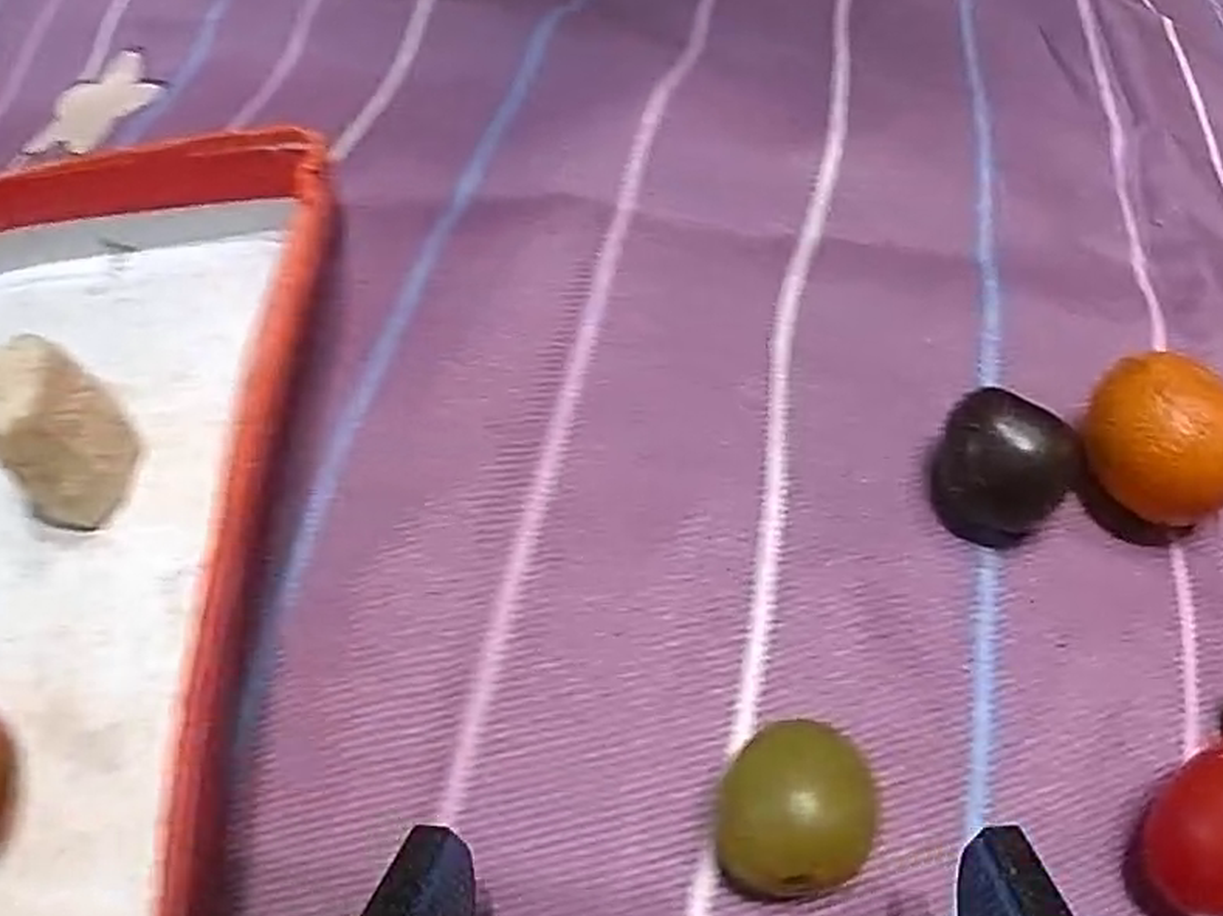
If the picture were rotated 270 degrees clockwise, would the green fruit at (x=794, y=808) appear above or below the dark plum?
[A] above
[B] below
B
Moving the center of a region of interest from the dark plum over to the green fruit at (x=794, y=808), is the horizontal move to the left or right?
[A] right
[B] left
B
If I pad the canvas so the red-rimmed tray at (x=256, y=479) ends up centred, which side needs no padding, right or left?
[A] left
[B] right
B
